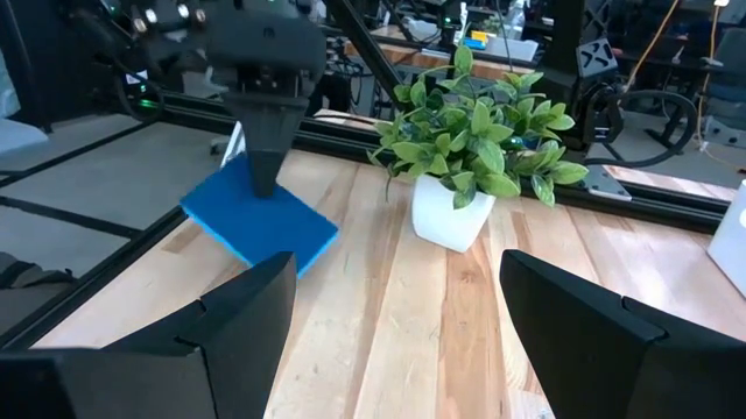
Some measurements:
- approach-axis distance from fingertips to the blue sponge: 6 inches
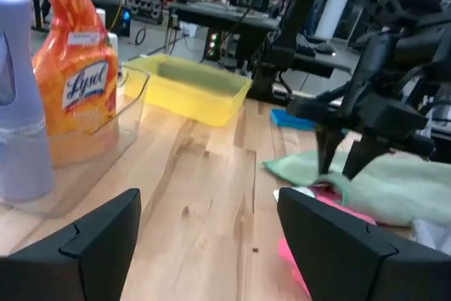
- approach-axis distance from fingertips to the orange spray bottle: 9 inches
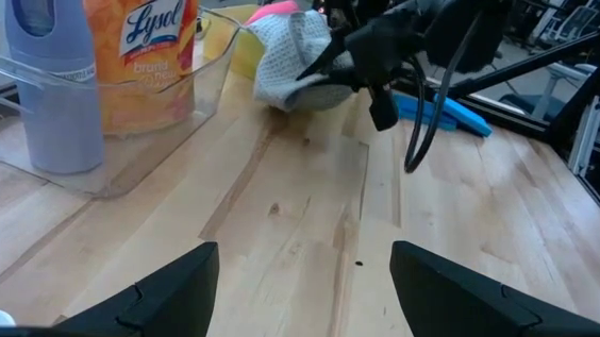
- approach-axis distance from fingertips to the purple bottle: 6 inches
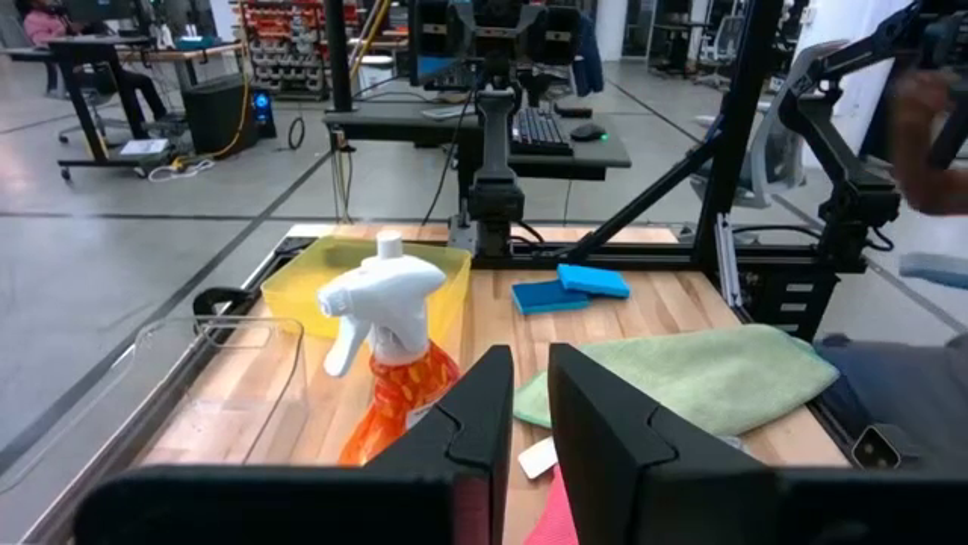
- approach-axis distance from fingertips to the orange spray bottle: 6 inches
